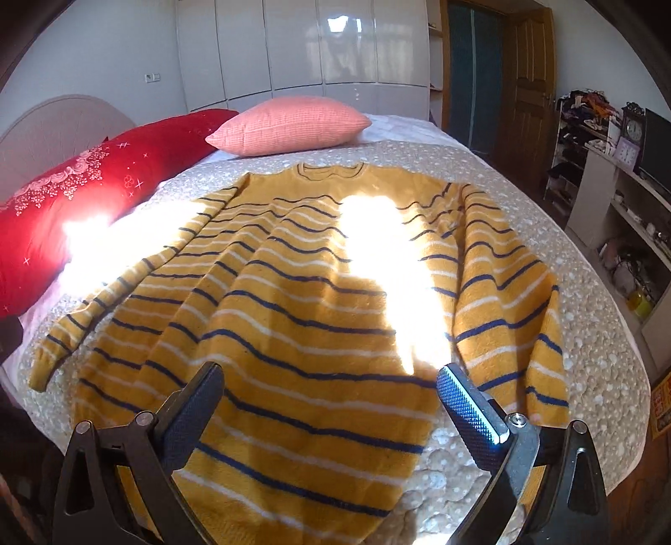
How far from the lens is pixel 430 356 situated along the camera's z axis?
6.51 inches

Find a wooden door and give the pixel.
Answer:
(528, 84)

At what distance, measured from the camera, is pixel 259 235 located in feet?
0.965

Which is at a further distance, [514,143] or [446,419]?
[514,143]

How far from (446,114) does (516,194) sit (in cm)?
270.9

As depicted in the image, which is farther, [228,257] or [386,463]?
[228,257]

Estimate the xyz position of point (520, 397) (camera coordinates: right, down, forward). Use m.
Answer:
(0.129, 0.073, 0.129)

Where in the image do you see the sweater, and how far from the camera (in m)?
(293, 310), 0.206 m

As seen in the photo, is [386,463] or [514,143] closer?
[386,463]

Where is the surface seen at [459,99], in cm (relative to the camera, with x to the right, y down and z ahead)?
(153.1, -226.1, 218.3)

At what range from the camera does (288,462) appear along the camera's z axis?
0.390 ft

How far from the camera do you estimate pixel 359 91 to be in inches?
65.30

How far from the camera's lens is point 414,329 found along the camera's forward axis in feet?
0.598

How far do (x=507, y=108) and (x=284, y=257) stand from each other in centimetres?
340.4

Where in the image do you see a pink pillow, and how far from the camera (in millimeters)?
(289, 125), 535 millimeters

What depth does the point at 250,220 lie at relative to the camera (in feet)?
1.080

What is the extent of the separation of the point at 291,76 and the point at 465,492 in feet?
8.034

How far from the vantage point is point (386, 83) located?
62.35 inches

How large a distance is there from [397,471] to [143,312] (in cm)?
26.7

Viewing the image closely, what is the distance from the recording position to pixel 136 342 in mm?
192
